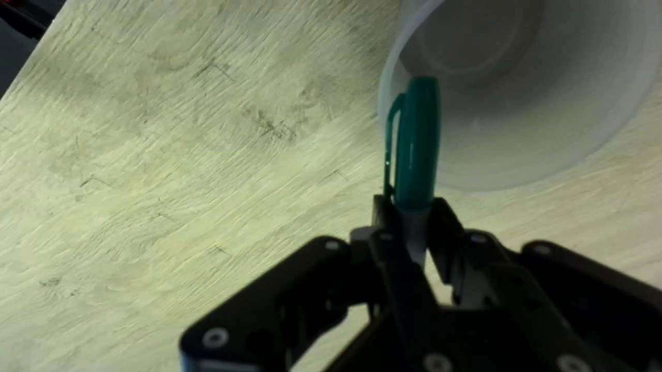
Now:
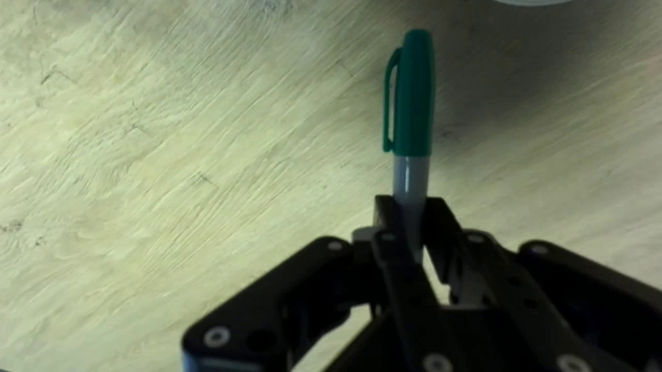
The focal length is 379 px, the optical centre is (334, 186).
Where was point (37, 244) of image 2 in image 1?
[72, 294]
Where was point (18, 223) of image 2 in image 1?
[57, 280]
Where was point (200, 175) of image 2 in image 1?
[216, 247]
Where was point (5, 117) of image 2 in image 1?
[49, 208]
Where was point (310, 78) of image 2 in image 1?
[311, 182]
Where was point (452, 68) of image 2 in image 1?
hidden
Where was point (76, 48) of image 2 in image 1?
[111, 163]
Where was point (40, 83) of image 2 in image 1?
[80, 186]
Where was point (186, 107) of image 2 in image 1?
[205, 201]
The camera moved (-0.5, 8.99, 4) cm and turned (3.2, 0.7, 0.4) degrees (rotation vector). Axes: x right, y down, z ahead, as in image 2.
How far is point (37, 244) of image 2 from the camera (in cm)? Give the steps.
Same point in image 1: (72, 294)
Lens distortion: small
Corrected for the turn = (72, 294) rotated by (-3.2, -0.7, -0.4) degrees = (61, 320)
Shift in y = 320 − 244 = 76 px
Pixels from centre = 320 − 186 = 134 px
Depth = (focal length × move down − pixels from centre × move ahead) / shift = (379 × 8.99 − 134 × 4) / 76 = (3407.21 − 536) / 76 = 2871.21 / 76 = 37.8 cm
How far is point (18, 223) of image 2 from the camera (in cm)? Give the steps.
Same point in image 1: (57, 280)
Lens distortion: small
Corrected for the turn = (57, 280) rotated by (-3.2, -0.7, -0.4) degrees = (46, 306)
Shift in y = 306 − 223 = 83 px
Pixels from centre = 306 − 186 = 120 px
Depth = (focal length × move down − pixels from centre × move ahead) / shift = (379 × 8.99 − 120 × 4) / 83 = (3407.21 − 480) / 83 = 2927.21 / 83 = 35.3 cm
